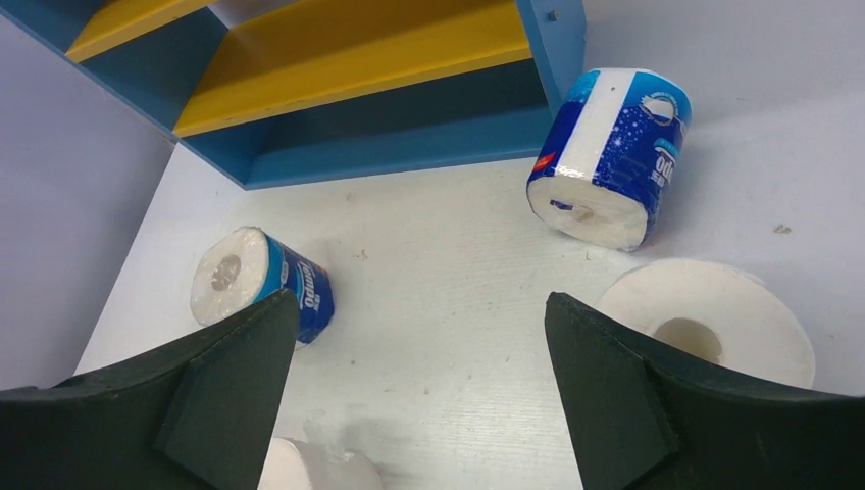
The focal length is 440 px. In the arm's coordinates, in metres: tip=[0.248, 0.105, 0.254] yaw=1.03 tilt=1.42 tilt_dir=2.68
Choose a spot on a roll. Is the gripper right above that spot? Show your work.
Roll: at (695, 303)
Spot straight below the gripper: (569, 415)
Offset right in the image ≈ 0.098 m
Offset up in the image ≈ 0.038 m
Image right, in the arm's axes = (cos(yaw), sin(yaw)) = (cos(1.03), sin(1.03)) = (0.515, 0.857)
Image up, in the arm's axes = (-sin(yaw), cos(yaw)) = (-0.857, 0.515)
Move = offset right · image right + offset up · image up = 0.098 · (0.515, 0.857) + 0.038 · (-0.857, 0.515) = (0.018, 0.104) m
Goal = tip + move = (0.248, 0.105) + (0.018, 0.104) = (0.266, 0.209) m
Length of the move = √(0.018² + 0.104²) = 0.106 m
Lined up (within 0.02 m)? 0.106 ≥ 0.02, so no
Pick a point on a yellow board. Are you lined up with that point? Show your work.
Yellow board: at (328, 51)
Spot straight below the gripper: (569, 415)
Offset right in the image ≈ -0.178 m
Offset up in the image ≈ 0.380 m
Image right, in the arm's axes = (cos(yaw), sin(yaw)) = (cos(1.03), sin(1.03)) = (0.515, 0.857)
Image up, in the arm's axes = (-sin(yaw), cos(yaw)) = (-0.857, 0.515)
Move = offset right · image right + offset up · image up = -0.178 · (0.515, 0.857) + 0.380 · (-0.857, 0.515) = (-0.417, 0.043) m
Goal = tip + move = (0.248, 0.105) + (-0.417, 0.043) = (-0.169, 0.148) m
Length of the move = √((-0.417)² + 0.043²) = 0.419 m
Lined up (within 0.02 m)? 0.419 ≥ 0.02, so no
